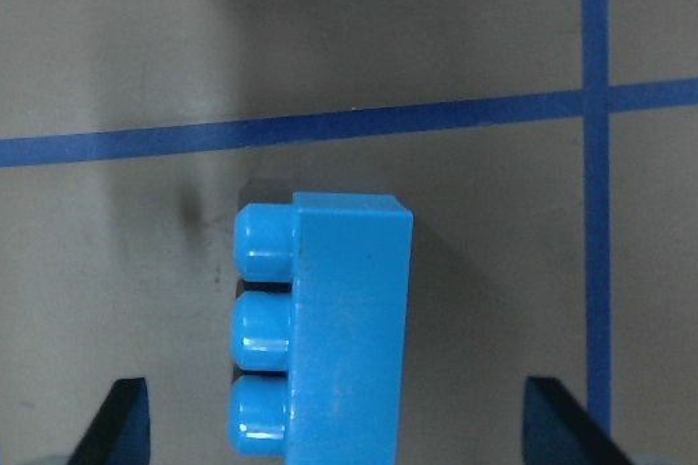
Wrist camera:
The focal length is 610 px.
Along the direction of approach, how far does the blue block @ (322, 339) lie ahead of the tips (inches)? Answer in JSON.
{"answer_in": 1.4}
